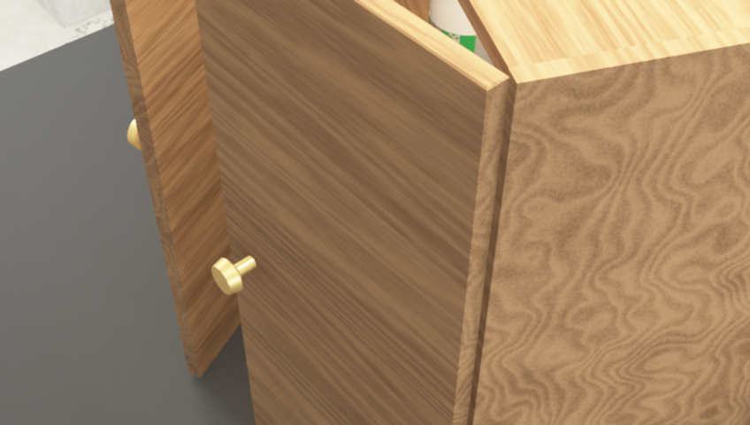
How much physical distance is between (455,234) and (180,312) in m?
0.510

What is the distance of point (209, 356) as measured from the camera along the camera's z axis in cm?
105.5

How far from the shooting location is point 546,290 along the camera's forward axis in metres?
0.570

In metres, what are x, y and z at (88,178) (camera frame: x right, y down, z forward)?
(-0.345, -0.041, 1.257)

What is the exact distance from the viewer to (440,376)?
0.625 meters

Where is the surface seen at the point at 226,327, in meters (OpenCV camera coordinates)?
(-0.152, 0.117, 1.072)

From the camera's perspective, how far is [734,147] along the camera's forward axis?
52.6cm

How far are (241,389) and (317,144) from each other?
50.6 centimetres

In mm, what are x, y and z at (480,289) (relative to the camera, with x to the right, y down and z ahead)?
(57, 41, 562)

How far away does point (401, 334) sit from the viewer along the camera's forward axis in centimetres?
63.7

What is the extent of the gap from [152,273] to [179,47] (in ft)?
1.326

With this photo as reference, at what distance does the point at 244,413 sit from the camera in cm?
102.9

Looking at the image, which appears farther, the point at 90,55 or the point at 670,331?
the point at 90,55

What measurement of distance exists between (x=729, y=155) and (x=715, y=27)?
76 millimetres

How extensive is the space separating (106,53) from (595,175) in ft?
3.436

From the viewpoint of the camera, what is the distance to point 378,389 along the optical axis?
2.315ft

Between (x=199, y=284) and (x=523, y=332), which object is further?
(x=199, y=284)

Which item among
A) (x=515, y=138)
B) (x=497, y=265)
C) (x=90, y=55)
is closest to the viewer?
(x=515, y=138)

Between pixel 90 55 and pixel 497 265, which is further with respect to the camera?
pixel 90 55

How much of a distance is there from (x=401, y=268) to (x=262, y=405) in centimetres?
37.8

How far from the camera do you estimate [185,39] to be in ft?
2.679

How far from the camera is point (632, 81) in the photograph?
0.473 m

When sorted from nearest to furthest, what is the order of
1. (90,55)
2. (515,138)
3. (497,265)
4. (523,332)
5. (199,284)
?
1. (515,138)
2. (497,265)
3. (523,332)
4. (199,284)
5. (90,55)
